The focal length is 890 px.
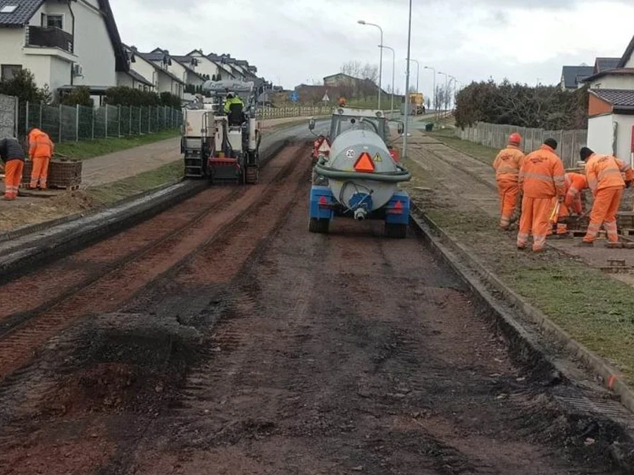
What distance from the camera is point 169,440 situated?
5479 mm

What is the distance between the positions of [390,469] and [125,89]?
43.2 meters

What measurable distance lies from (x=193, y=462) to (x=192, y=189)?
66.6ft

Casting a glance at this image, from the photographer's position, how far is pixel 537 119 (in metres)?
55.8

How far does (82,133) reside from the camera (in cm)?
3743

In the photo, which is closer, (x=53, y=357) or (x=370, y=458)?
(x=370, y=458)

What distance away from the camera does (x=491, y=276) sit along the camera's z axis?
11.4m

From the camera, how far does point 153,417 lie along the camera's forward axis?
5901 mm

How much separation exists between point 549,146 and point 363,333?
6528 millimetres

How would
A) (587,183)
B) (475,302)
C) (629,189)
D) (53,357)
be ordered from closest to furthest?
(53,357) → (475,302) → (587,183) → (629,189)

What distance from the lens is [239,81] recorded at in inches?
1175

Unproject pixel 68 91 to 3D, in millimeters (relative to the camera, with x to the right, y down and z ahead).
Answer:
(-12045, -7074, 42966)

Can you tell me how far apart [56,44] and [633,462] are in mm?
41480

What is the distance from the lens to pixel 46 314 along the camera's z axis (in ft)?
29.9

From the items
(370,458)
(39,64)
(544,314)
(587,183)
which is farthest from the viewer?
(39,64)

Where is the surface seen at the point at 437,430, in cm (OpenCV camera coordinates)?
(80, 128, 586)

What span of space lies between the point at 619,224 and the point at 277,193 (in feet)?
37.0

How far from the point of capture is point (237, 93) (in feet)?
94.7

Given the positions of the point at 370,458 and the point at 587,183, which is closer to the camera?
the point at 370,458

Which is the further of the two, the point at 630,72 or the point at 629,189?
the point at 630,72

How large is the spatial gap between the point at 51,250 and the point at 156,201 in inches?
320

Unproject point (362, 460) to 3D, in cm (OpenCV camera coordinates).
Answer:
(27, 132, 523)

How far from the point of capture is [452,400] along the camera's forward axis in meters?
6.59
